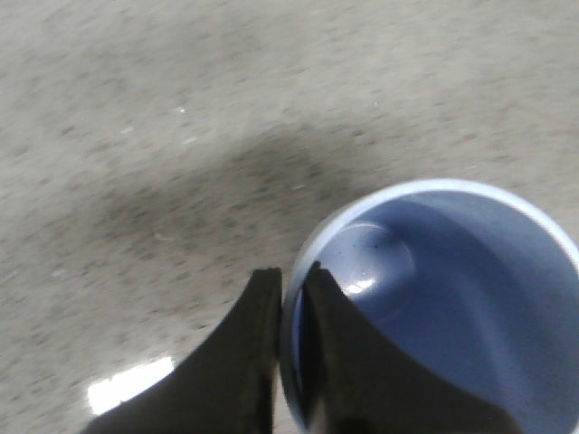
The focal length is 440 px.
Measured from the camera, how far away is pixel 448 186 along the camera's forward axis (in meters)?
0.119

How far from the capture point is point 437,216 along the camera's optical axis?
16.2cm

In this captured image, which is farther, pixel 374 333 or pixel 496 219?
pixel 496 219

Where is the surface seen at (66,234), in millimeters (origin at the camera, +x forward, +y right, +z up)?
(206, -103, -17)

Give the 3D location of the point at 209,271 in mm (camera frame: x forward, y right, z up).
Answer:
(216, -39, -36)

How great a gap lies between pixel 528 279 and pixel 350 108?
12.9cm

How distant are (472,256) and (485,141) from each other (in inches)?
4.43

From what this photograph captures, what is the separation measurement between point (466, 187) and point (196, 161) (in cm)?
13.7

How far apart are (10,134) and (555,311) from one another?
22.7cm

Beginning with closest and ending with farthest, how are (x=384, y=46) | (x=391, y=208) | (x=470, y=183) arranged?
1. (x=470, y=183)
2. (x=391, y=208)
3. (x=384, y=46)

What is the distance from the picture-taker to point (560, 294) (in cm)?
12.6

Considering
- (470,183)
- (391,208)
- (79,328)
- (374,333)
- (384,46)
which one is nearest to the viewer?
(374,333)

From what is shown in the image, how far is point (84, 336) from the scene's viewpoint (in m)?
0.204

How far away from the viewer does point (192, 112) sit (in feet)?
0.722

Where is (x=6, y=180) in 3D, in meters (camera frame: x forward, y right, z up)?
(0.203, -0.129, 0.008)

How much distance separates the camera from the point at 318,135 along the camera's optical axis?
231 millimetres

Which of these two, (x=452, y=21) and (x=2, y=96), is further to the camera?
(x=452, y=21)

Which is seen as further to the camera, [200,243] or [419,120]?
[419,120]

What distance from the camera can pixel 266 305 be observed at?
0.098 metres

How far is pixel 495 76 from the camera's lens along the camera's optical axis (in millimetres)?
251

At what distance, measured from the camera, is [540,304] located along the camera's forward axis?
0.133 metres

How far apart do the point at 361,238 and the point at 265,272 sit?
3.38 inches

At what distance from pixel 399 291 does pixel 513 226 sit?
0.232 ft
